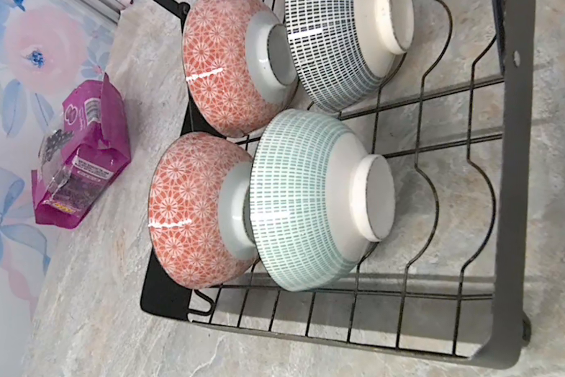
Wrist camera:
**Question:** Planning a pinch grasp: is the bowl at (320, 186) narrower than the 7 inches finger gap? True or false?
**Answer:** true

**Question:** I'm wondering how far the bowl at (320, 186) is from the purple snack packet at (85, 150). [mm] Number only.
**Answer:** 442

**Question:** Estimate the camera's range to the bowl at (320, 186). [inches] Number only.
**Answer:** 11.1

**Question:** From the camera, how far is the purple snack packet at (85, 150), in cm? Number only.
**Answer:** 61.4

